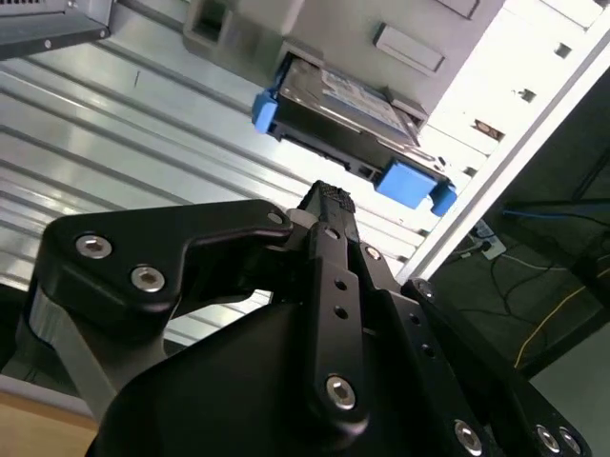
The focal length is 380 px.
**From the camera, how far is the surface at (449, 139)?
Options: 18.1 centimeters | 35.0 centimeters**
35.0 centimeters

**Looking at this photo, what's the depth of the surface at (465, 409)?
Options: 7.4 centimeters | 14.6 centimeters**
7.4 centimeters

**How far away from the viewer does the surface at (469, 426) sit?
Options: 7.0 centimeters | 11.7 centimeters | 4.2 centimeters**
7.0 centimeters

